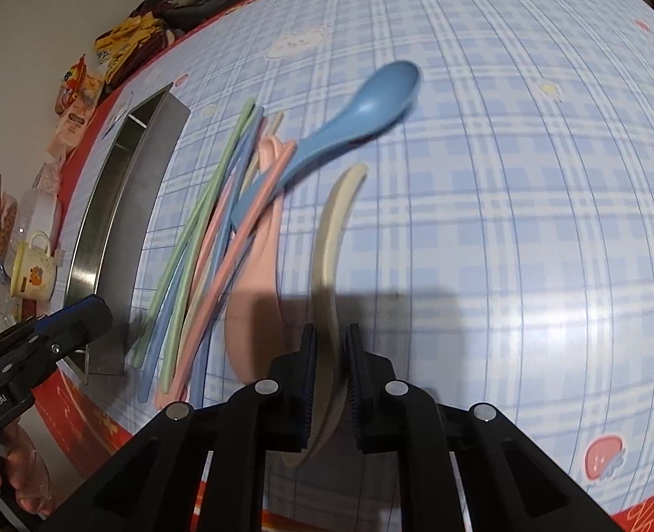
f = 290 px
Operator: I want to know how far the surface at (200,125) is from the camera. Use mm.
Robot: 235 mm.
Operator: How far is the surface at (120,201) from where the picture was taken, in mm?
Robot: 190 mm.
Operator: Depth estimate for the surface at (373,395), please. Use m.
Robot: 0.078 m.
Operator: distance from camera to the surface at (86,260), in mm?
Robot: 226 mm.
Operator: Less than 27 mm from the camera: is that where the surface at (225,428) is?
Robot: No.
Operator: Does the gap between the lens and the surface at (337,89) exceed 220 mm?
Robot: No.
